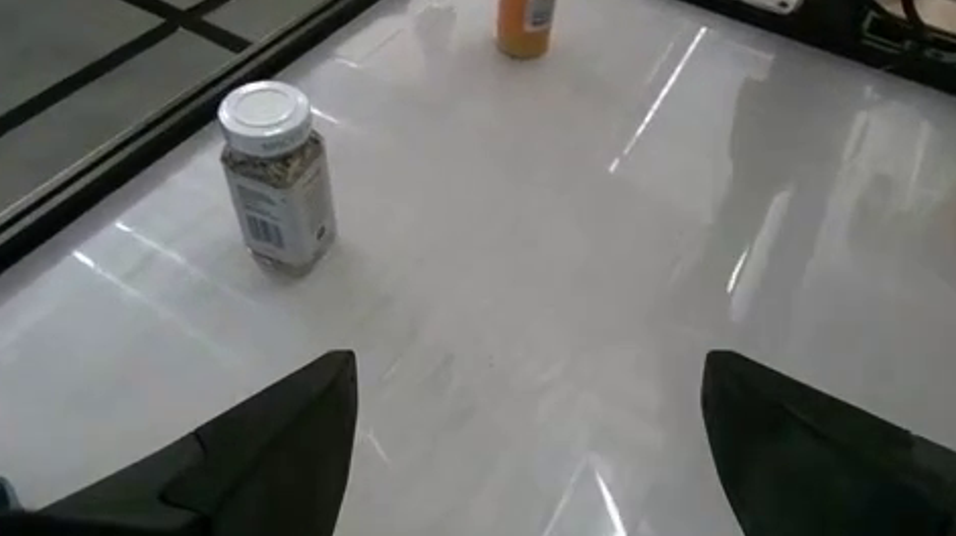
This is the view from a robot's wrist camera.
Looking at the white-lidded spice jar, how wide is it? Don't use digits. -> Two inches.
How far does the camera sit from the white-lidded spice jar? Don't use digits. -> Thirteen inches.
Give an estimate of the overall length of the white-lidded spice jar. Don't use digits. -> Four inches.
